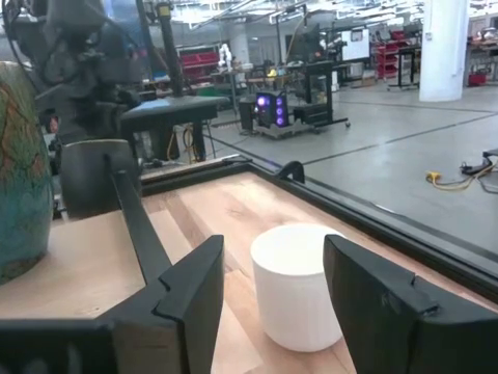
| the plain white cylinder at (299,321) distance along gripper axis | 13.5 cm |
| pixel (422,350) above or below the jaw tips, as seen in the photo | below |
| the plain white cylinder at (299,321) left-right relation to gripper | right |
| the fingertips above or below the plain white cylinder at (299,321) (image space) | above |
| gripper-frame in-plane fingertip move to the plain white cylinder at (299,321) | right 3.8 cm, down 15.4 cm |
